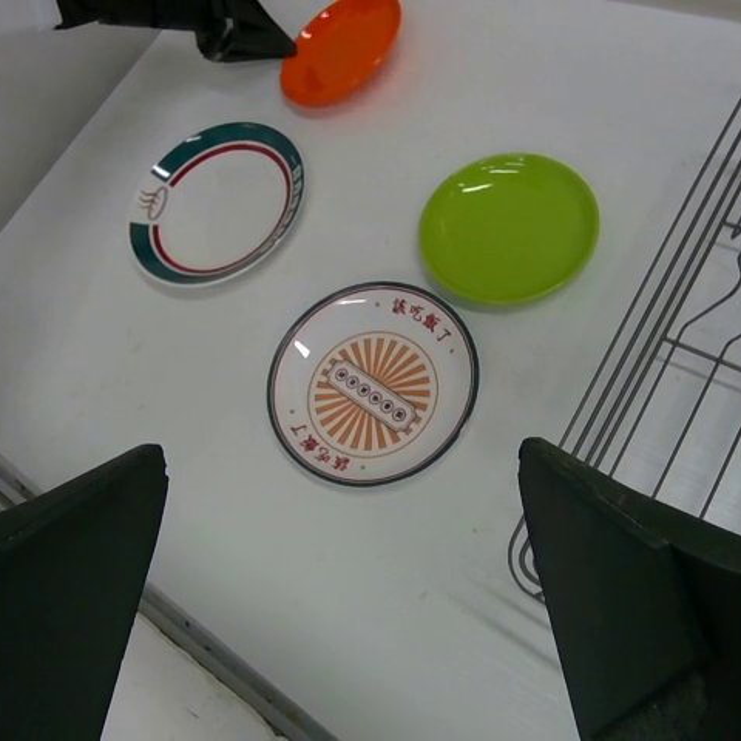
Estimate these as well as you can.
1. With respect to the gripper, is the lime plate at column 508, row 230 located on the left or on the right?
Right
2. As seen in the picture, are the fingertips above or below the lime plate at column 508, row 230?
Below
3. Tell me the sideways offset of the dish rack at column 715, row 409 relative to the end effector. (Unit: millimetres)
Right by 260 mm
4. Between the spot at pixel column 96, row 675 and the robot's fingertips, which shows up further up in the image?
The robot's fingertips
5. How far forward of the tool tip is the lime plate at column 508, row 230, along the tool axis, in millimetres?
355 mm
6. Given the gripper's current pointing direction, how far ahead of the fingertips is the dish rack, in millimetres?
178 mm
